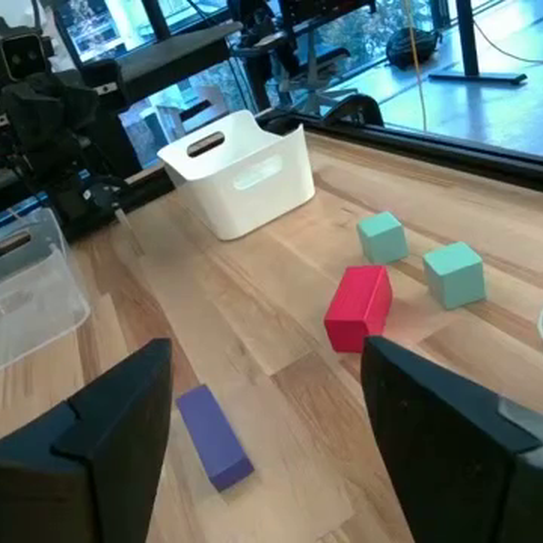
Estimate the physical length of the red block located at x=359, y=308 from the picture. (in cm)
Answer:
It comes to about 7 centimeters.
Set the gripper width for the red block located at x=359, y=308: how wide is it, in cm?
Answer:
Roughly 4 centimeters.
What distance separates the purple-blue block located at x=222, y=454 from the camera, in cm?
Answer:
That's 28 centimeters.
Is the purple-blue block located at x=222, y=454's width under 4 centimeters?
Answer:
yes
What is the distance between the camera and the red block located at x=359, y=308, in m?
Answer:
Looks like 0.32 meters.
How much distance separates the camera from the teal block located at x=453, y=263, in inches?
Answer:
Looks like 13 inches.
